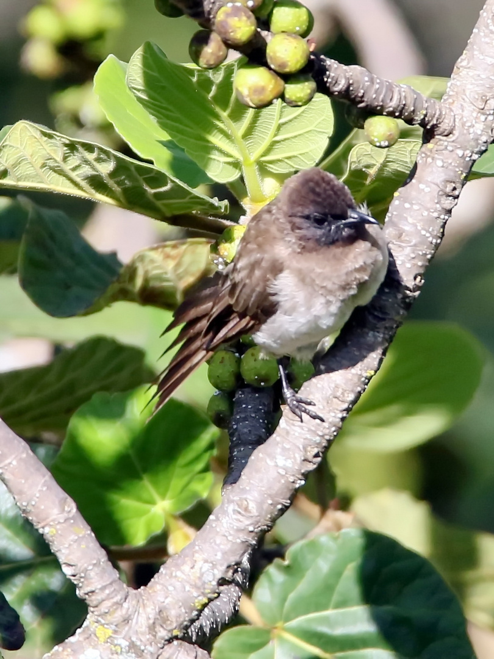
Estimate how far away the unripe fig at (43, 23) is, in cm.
725.9
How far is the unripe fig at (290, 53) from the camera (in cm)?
691.0
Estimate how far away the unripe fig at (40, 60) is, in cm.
727.5
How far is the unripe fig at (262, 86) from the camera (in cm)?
691.6
